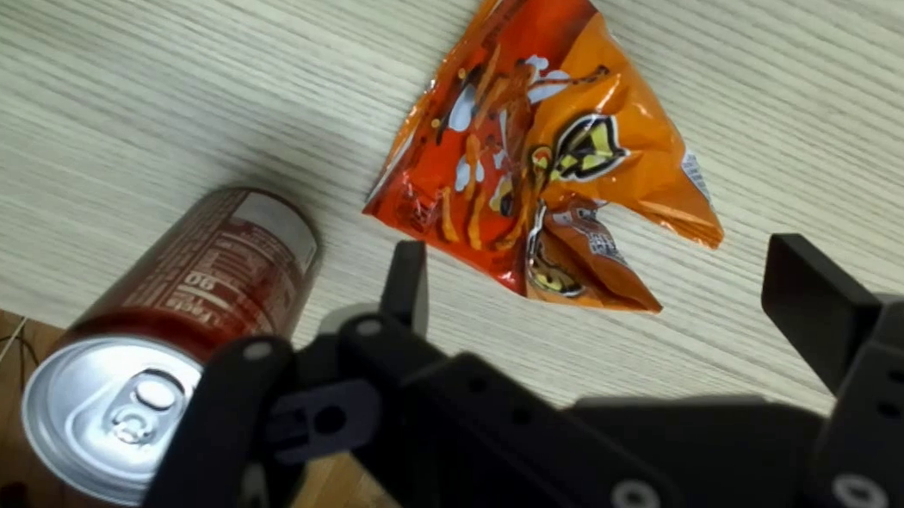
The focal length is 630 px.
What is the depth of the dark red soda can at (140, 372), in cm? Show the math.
Real size ≈ 11.2 cm
Edge pixels: (51, 471), (294, 205)
Size in the image = √((294 - 51)² + (471 - 205)²) = 360 px
Distance = focal length × real size / size in the image = 630 × 11.2 / 360 = 19.6 cm
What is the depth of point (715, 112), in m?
0.246
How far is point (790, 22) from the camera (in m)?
0.234
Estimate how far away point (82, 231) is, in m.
0.255
